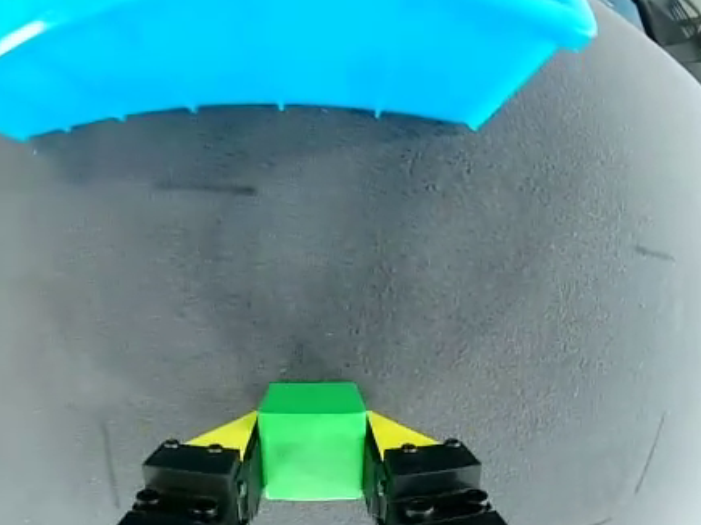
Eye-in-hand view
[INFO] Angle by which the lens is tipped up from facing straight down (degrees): 4 deg
